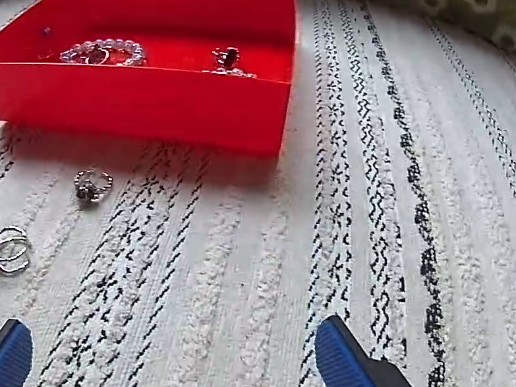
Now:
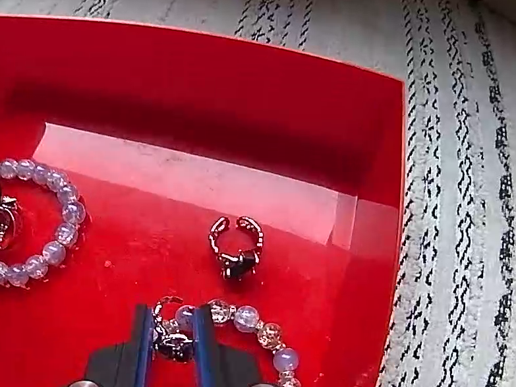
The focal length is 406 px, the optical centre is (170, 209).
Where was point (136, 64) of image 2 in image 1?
[171, 0]
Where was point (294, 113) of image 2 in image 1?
[248, 15]
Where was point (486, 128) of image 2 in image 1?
[365, 37]
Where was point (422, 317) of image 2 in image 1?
[337, 88]
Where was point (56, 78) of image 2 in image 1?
[124, 14]
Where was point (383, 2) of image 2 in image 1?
[299, 0]
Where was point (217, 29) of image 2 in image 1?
hidden
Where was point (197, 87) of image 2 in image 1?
[200, 8]
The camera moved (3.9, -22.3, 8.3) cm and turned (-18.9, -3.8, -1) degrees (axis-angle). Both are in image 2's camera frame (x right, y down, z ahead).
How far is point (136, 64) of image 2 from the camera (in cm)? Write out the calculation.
Same point in image 1: (171, 0)
Lens distortion: too large to triangulate
Depth by eye: about 17.0 cm
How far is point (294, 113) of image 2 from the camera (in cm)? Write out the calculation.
Same point in image 1: (248, 15)
Lens distortion: too large to triangulate
Depth by eye: about 16.3 cm
